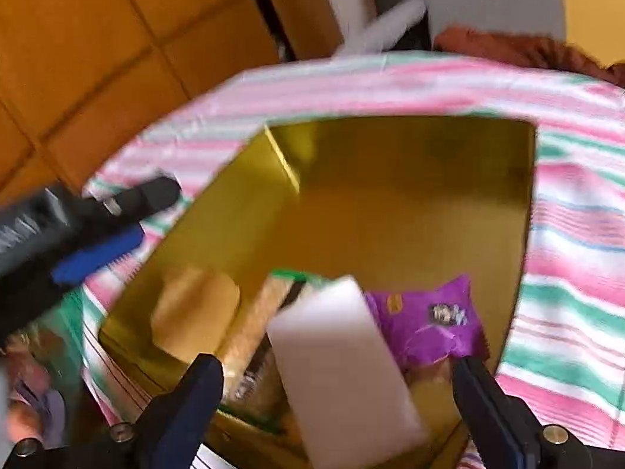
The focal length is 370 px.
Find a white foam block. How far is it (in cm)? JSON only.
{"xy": [346, 392], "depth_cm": 16.6}
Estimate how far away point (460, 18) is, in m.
0.756
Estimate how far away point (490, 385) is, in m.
0.092
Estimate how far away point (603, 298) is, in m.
0.179
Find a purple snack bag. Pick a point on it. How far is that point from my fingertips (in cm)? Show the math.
Where the fingertips would meet: pixel (339, 359), depth ≈ 12.9 cm
Purple snack bag: pixel (429, 327), depth ≈ 17.9 cm
Ahead = object depth − fingertip depth = 17.9 − 12.9 = 5.0 cm
Right of the fingertips ≈ 4.6 cm
Down from the fingertips ≈ -0.2 cm
Total distance = √(ahead² + right² + down²) = √(5.0² + 4.6² + (-0.2)²) = 6.8 cm
